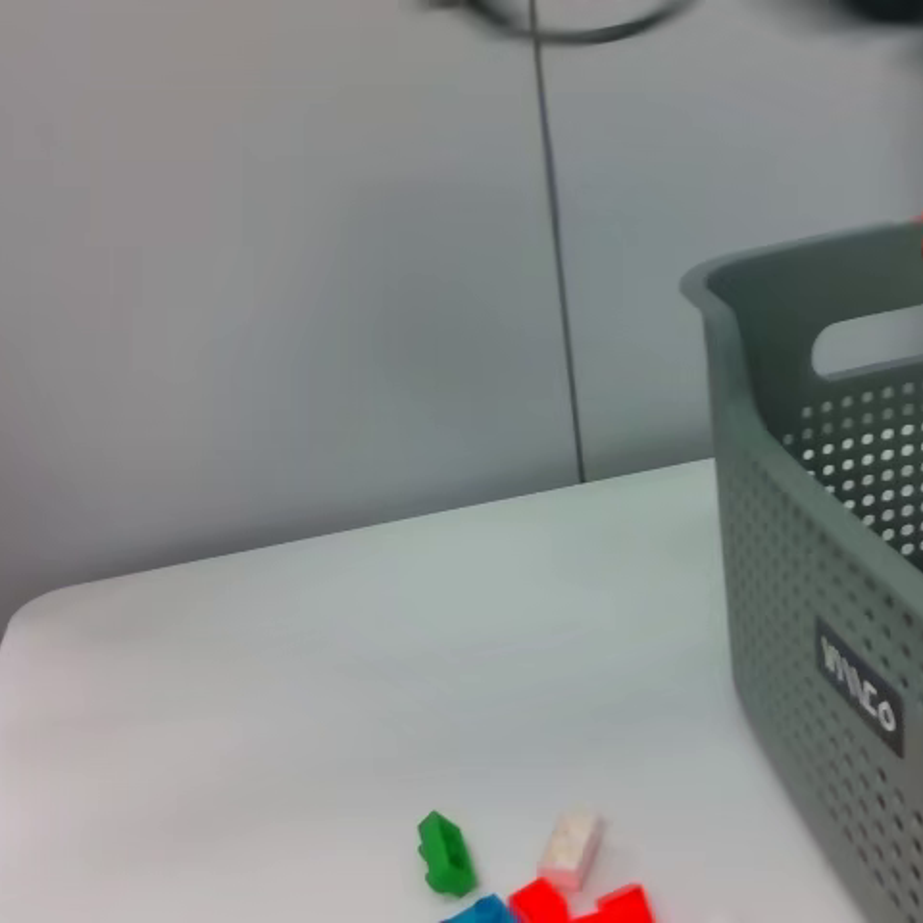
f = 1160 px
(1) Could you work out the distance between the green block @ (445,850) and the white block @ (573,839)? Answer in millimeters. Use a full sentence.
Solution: The estimated distance from the white block @ (573,839) to the green block @ (445,850) is 49 mm.
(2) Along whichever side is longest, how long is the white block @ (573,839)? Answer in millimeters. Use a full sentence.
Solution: The longest visible dimension of the white block @ (573,839) is 32 mm.
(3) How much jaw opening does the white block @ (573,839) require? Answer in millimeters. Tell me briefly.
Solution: In reality, the white block @ (573,839) is 18 mm wide.
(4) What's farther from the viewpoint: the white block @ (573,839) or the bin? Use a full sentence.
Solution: As for the white block @ (573,839) and the bin, the farther away is the white block.
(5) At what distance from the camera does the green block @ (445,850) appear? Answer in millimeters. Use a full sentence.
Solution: From where the picture was taken, the green block @ (445,850) is about 442 mm away.
